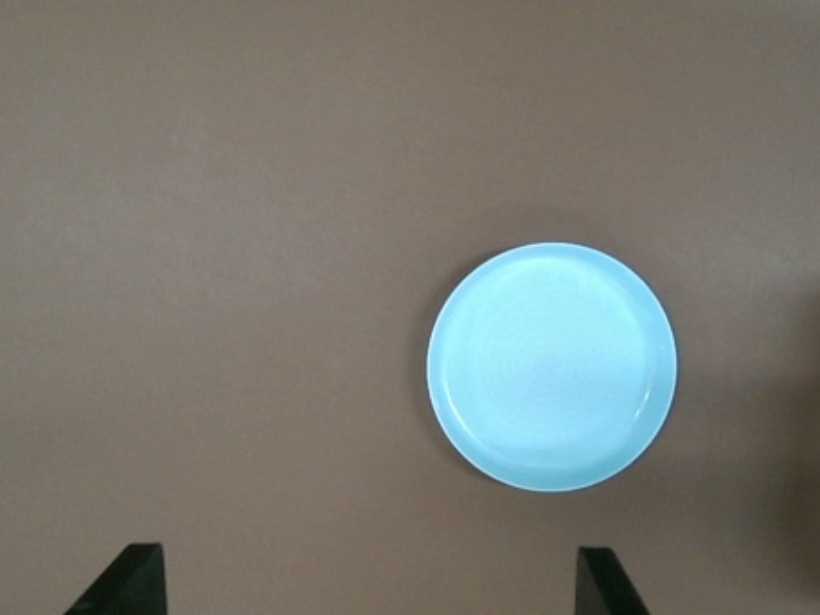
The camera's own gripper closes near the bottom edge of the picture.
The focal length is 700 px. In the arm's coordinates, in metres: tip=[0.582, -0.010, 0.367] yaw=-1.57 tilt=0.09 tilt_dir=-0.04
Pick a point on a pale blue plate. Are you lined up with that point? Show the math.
Pale blue plate: pixel (554, 346)
Going straight down, the gripper lands at: (400, 406)
Gap right in the picture ≈ 0.119 m
Gap up in the picture ≈ 0.044 m
Picture right, in the arm's axes = (cos(yaw), sin(yaw)) = (cos(-1.57), sin(-1.57)) = (0.001, -1.000)
Picture up, in the arm's axes = (-sin(yaw), cos(yaw)) = (1.000, 0.001)
Move = gap right · picture right + gap up · picture up = 0.119 · (0.001, -1.000) + 0.044 · (1.000, 0.001) = (0.044, -0.119) m
New position = tip + move = (0.582, -0.010) + (0.044, -0.119) = (0.626, -0.129) m
Distance to move = √(0.044² + (-0.119)²) = 0.127 m
Lined up (within 0.02 m)? 0.127 ≥ 0.02, so no
